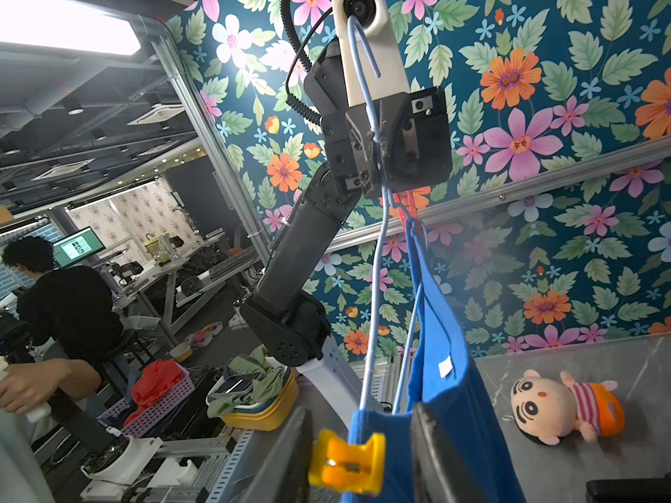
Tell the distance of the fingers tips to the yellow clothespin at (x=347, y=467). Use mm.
21 millimetres
